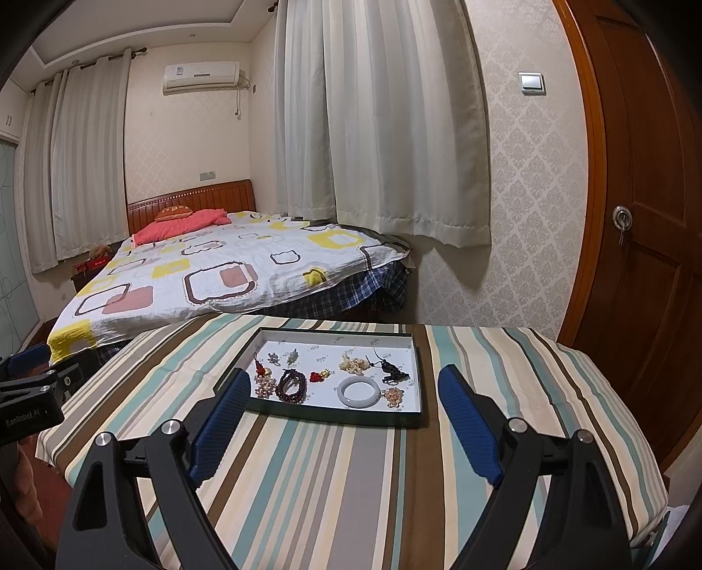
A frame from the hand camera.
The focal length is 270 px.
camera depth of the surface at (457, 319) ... 1.076 m.
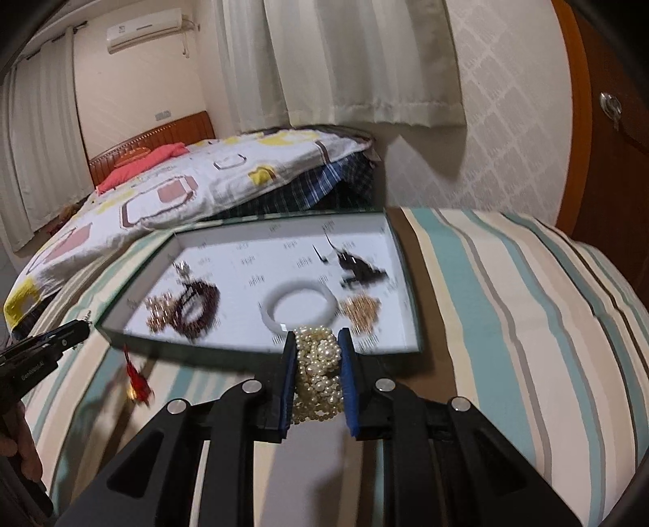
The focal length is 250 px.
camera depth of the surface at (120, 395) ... 0.167 m.
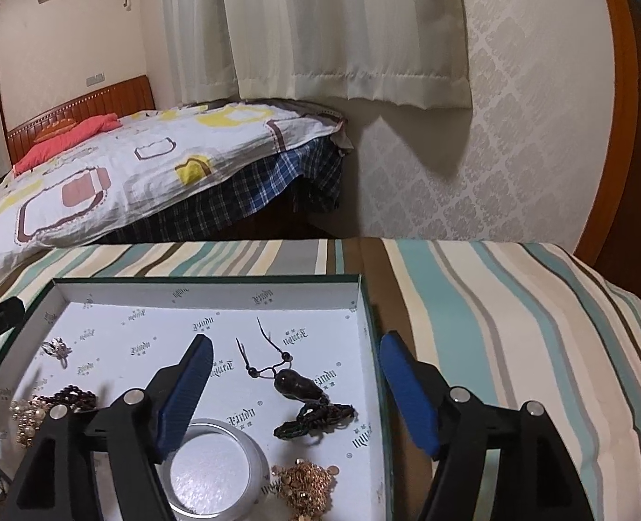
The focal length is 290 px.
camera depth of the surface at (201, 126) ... 0.728 m.
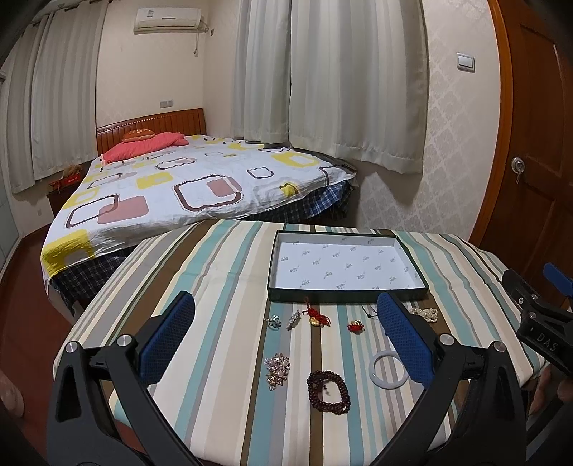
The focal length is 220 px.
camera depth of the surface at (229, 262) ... 0.496 m.
